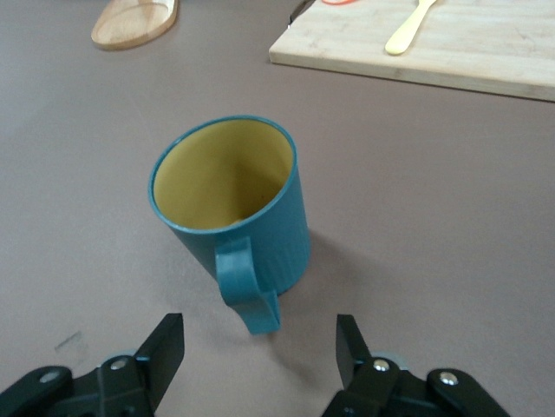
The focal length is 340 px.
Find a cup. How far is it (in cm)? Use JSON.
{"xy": [230, 213], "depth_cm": 24.8}
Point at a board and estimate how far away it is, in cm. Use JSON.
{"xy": [434, 43], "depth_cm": 34.6}
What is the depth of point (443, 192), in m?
0.258
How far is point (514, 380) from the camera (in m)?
0.180
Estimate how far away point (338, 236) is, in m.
0.252
